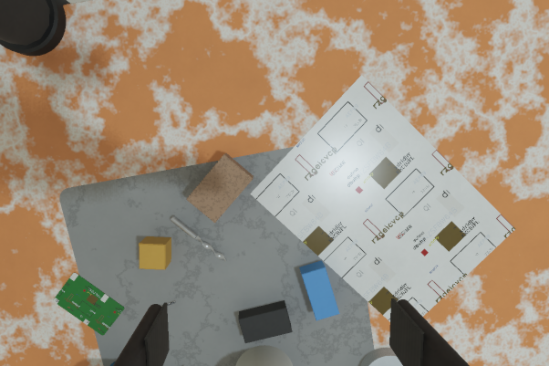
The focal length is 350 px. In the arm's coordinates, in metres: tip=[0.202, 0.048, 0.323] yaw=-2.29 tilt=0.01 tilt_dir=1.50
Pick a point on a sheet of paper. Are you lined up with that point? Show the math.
Sheet of paper: at (381, 204)
Where the gripper would land: (264, 196)
Gap right in the image: about 0.157 m
Gap up in the image: about -0.014 m
Image right, in the arm's axes = (cos(yaw), sin(yaw)) = (cos(-2.29), sin(-2.29)) = (-0.659, -0.752)
Image up, in the arm's axes = (-sin(yaw), cos(yaw)) = (0.752, -0.659)
Move = gap right * image right + gap up * image up = 0.157 * (-0.659, -0.752) + (-0.014) * (0.752, -0.659) = (-0.114, -0.109) m
Goal = tip + move = (0.202, 0.048) + (-0.114, -0.109) = (0.088, -0.061) m
Length of the move = sqrt((-0.114)^2 + (-0.109)^2) = 0.158 m
Lined up (within 0.02 m)? 0.158 >= 0.02, so no
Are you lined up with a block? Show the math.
Block: at (264, 321)
Where the gripper would land: (264, 196)
Gap right in the image: about -0.002 m
Gap up in the image: about -0.166 m
Image right, in the arm's axes = (cos(yaw), sin(yaw)) = (cos(-2.29), sin(-2.29)) = (-0.659, -0.752)
Image up, in the arm's axes = (-sin(yaw), cos(yaw)) = (0.752, -0.659)
Move = gap right * image right + gap up * image up = -0.002 * (-0.659, -0.752) + (-0.166) * (0.752, -0.659) = (-0.124, 0.111) m
Goal = tip + move = (0.202, 0.048) + (-0.124, 0.111) = (0.078, 0.159) m
Length of the move = sqrt((-0.124)^2 + 0.111^2) = 0.166 m
Lined up (within 0.02 m)? 0.166 >= 0.02, so no
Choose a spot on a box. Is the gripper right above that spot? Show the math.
Box: at (220, 187)
Where the gripper would land: (264, 196)
Gap right in the image: about -0.056 m
Gap up in the image: about 0.018 m
Image right, in the arm's axes = (cos(yaw), sin(yaw)) = (cos(-2.29), sin(-2.29)) = (-0.659, -0.752)
Image up, in the arm's axes = (-sin(yaw), cos(yaw)) = (0.752, -0.659)
Move = gap right * image right + gap up * image up = -0.056 * (-0.659, -0.752) + 0.018 * (0.752, -0.659) = (0.050, 0.030) m
Goal = tip + move = (0.202, 0.048) + (0.050, 0.030) = (0.252, 0.078) m
Length of the move = sqrt(0.050^2 + 0.030^2) = 0.058 m
Lined up (within 0.02 m)? 0.058 >= 0.02, so no
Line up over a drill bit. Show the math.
Drill bit: at (196, 237)
Where the gripper would land: (264, 196)
Gap right in the image: about -0.092 m
Gap up in the image: about -0.054 m
Image right, in the arm's axes = (cos(yaw), sin(yaw)) = (cos(-2.29), sin(-2.29)) = (-0.659, -0.752)
Image up, in the arm's axes = (-sin(yaw), cos(yaw)) = (0.752, -0.659)
Move = gap right * image right + gap up * image up = -0.092 * (-0.659, -0.752) + (-0.054) * (0.752, -0.659) = (0.020, 0.105) m
Goal = tip + move = (0.202, 0.048) + (0.020, 0.105) = (0.222, 0.153) m
Length of the move = sqrt(0.020^2 + 0.105^2) = 0.107 m
Lined up before moving (within 0.02 m)? 0.107 >= 0.02, so no
